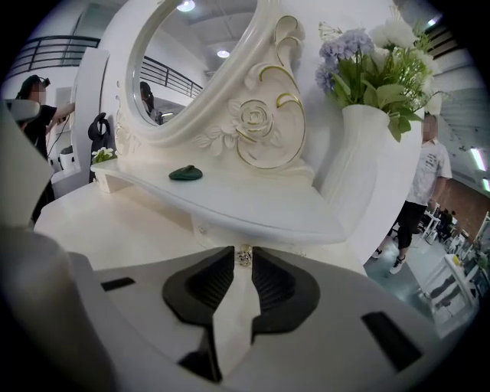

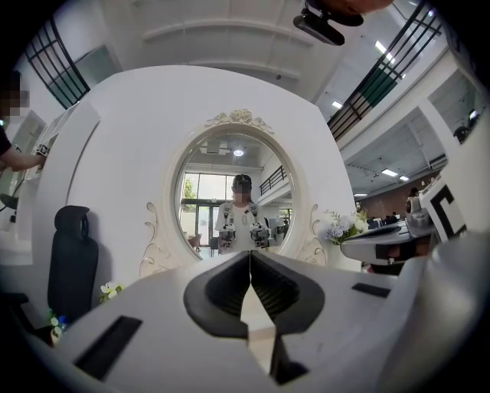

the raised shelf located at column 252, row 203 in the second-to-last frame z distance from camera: 12.7 cm
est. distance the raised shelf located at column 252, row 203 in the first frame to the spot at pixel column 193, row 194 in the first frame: 7.1 cm
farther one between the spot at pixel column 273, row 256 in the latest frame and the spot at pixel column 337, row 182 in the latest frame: the spot at pixel column 337, row 182 in the latest frame
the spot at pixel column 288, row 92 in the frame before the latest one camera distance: 14.4 cm
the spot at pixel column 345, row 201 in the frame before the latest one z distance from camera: 14.3 cm
